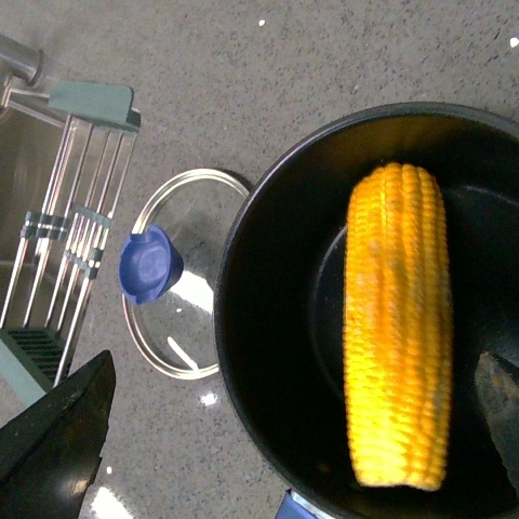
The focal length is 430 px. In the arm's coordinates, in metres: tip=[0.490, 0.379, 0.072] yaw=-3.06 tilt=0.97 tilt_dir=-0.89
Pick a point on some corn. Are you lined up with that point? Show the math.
Corn: at (397, 305)
Spot straight below the gripper: (440, 363)
Gap right in the image ≈ -0.015 m
Gap up in the image ≈ 0.026 m
Image right, in the arm's axes = (cos(yaw), sin(yaw)) = (cos(-3.06), sin(-3.06)) = (-0.997, -0.082)
Image up, in the arm's axes = (-sin(yaw), cos(yaw)) = (0.082, -0.997)
Move = gap right × image right + gap up × image up = -0.015 × (-0.997, -0.082) + 0.026 × (0.082, -0.997) = (0.017, -0.025) m
Goal = tip + move = (0.490, 0.379) + (0.017, -0.025) = (0.507, 0.354) m
Distance to move = √(0.017² + (-0.025)²) = 0.030 m
Lined up (within 0.02 m)? 0.030 ≥ 0.02, so no
